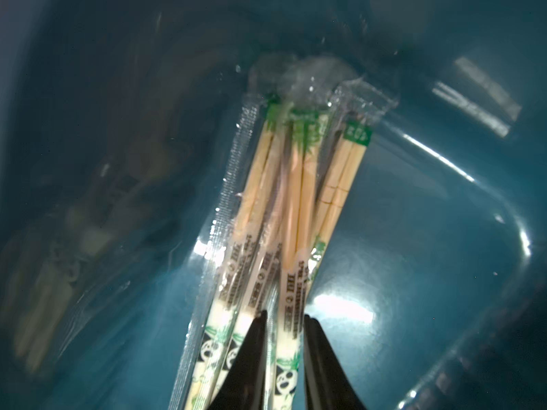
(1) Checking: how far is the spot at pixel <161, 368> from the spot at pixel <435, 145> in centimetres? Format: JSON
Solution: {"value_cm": 16.0}
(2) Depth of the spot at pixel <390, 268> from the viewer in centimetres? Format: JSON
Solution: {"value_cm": 9.8}
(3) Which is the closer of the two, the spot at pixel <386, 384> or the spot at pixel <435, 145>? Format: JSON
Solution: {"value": "spot at pixel <435, 145>"}
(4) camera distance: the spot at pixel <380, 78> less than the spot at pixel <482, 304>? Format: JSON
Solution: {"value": true}
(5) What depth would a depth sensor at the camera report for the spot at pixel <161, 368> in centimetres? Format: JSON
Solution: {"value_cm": 12.4}
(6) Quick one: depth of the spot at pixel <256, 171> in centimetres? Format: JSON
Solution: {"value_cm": 8.5}
